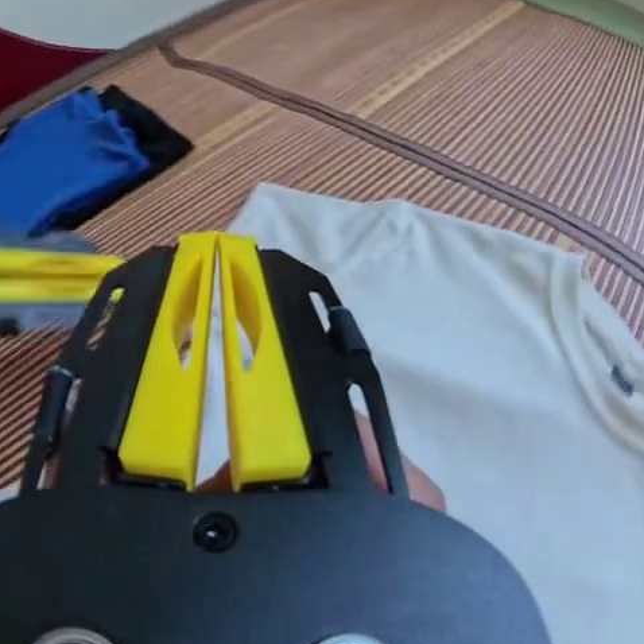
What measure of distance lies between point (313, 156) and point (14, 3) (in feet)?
2.537

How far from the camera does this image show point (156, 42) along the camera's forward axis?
2.338 ft

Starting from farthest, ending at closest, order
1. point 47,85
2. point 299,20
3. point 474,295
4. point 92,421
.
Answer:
point 299,20
point 47,85
point 474,295
point 92,421

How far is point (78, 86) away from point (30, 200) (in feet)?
1.403

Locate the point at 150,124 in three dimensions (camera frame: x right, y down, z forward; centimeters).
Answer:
(-28.1, -32.9, 52.6)

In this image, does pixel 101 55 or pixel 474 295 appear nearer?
pixel 474 295

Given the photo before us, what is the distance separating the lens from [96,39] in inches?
23.93

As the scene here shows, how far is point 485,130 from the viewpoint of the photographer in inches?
19.50

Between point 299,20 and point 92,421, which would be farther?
point 299,20

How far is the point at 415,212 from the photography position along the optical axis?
401 mm

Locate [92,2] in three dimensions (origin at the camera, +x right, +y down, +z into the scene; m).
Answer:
(-0.497, -0.732, 0.540)

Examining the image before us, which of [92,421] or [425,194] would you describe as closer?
[92,421]

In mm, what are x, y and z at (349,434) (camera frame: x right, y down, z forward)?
(6, 21, 72)

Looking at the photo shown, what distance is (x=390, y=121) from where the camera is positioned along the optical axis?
521mm

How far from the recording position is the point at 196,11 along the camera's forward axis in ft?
2.396

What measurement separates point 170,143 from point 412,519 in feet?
1.994

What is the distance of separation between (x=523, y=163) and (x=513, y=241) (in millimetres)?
168

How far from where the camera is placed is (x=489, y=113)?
51.2cm

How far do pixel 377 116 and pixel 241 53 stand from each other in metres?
0.416

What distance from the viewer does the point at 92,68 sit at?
64.3 centimetres

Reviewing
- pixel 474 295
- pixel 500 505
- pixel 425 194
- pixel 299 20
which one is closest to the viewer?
pixel 500 505

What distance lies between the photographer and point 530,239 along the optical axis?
1.209 ft

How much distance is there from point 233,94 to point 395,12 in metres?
0.507
